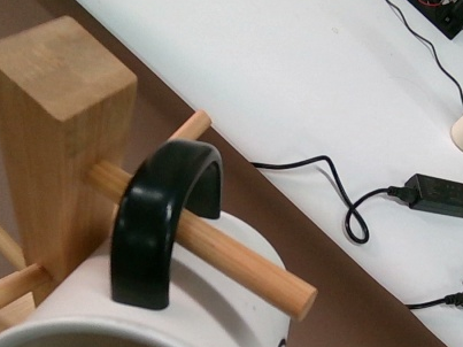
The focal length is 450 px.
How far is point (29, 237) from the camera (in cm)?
17.1
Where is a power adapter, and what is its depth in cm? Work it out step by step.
Pixel: (433, 194)
Opposite edges: (430, 212), (436, 177)
Span in pixels = sqrt((436 - 430)^2 + (212 - 177)^2) = 36 px
Real span: about 5.3 cm
Depth = focal length * real span / span in pixels = 450 * 5.3 / 36 = 66.2 cm
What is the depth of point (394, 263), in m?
0.583
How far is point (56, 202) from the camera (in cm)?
13.4
